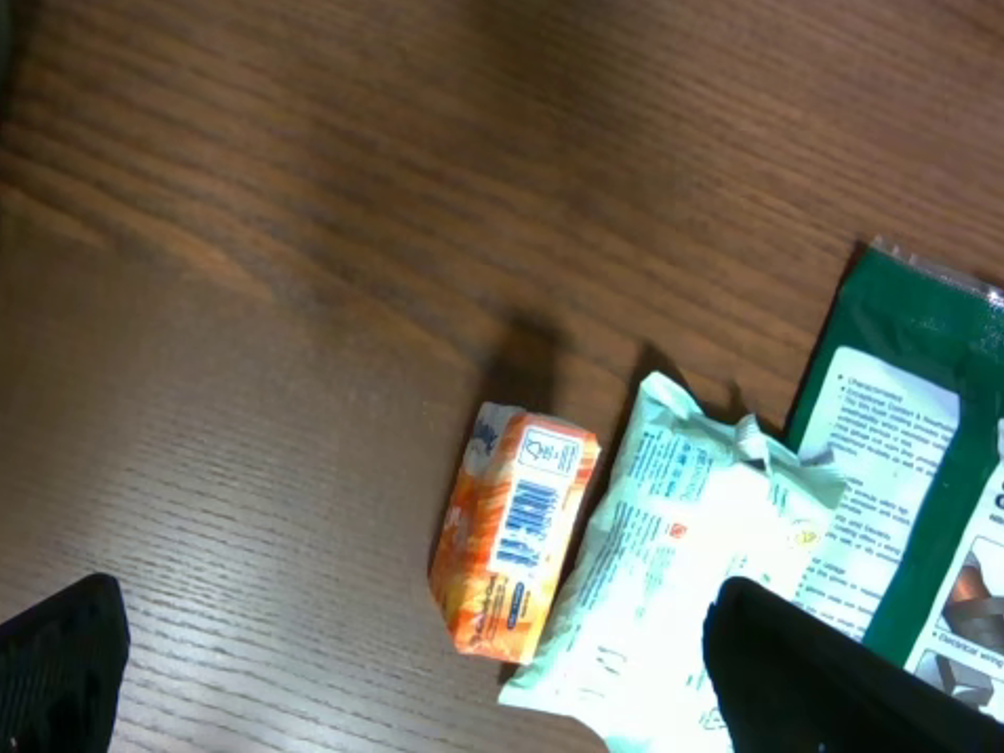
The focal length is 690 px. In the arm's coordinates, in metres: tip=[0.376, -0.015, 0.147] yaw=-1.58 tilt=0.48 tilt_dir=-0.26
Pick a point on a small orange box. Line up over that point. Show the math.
Small orange box: at (529, 457)
Spot straight below the gripper: (354, 467)
Error right in the picture ≈ 0.050 m
Error up in the picture ≈ 0.010 m
Picture right, in the arm's axes = (cos(yaw), sin(yaw)) = (cos(-1.58), sin(-1.58)) = (-0.009, -1.000)
Picture up, in the arm's axes = (-sin(yaw), cos(yaw)) = (1.000, -0.009)
Move = error right · picture right + error up · picture up = 0.050 · (-0.009, -1.000) + 0.010 · (1.000, -0.009) = (0.010, -0.050) m
Goal = tip + move = (0.376, -0.015) + (0.010, -0.050) = (0.386, -0.065) m
Length of the move = √(0.010² + (-0.050)²) = 0.051 m
Lined up before moving (within 0.02 m)? 0.051 ≥ 0.02, so no
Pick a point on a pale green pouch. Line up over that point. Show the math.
Pale green pouch: at (712, 514)
Spot straight below the gripper: (354, 467)
Error right in the picture ≈ 0.122 m
Error up in the picture ≈ -0.013 m
Picture right, in the arm's axes = (cos(yaw), sin(yaw)) = (cos(-1.58), sin(-1.58)) = (-0.009, -1.000)
Picture up, in the arm's axes = (-sin(yaw), cos(yaw)) = (1.000, -0.009)
Move = error right · picture right + error up · picture up = 0.122 · (-0.009, -1.000) + (-0.013) · (1.000, -0.009) = (-0.014, -0.122) m
Goal = tip + move = (0.376, -0.015) + (-0.014, -0.122) = (0.362, -0.137) m
Length of the move = √((-0.014)² + (-0.122)²) = 0.123 m
Lined up before moving (within 0.02 m)? 0.123 ≥ 0.02, so no
